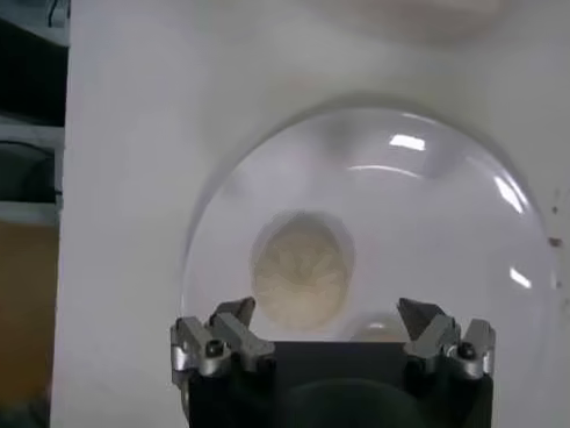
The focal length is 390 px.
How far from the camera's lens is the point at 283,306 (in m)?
0.319

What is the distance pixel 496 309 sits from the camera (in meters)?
0.329

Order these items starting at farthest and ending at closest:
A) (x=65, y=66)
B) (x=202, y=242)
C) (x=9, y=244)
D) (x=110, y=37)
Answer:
(x=9, y=244) > (x=65, y=66) > (x=110, y=37) > (x=202, y=242)

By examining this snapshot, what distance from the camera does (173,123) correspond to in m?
0.344

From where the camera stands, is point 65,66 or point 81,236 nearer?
point 81,236

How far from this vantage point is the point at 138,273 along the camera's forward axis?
339mm

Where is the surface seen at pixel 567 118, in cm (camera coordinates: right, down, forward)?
(26.4, -9.0, 34.2)

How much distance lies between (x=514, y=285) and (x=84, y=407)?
15.28 inches

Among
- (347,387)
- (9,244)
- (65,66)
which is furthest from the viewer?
(9,244)

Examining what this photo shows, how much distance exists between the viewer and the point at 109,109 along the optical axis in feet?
1.132

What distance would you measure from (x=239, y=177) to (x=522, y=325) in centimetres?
27.7

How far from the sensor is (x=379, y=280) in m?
0.335

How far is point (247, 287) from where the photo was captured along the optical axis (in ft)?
1.091

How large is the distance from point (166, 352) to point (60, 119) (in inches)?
27.94

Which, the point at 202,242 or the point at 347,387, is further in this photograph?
the point at 202,242

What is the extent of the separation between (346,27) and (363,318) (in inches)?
10.25

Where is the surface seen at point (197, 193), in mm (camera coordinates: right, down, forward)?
(-75, -18, 342)

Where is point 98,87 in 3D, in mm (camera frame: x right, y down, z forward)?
(-162, -110, 346)

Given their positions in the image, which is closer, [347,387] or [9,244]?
[347,387]

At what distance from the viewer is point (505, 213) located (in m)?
0.322

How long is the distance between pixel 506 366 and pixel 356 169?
0.218 m

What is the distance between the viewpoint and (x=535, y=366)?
32.2 centimetres

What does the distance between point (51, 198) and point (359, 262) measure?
0.798m
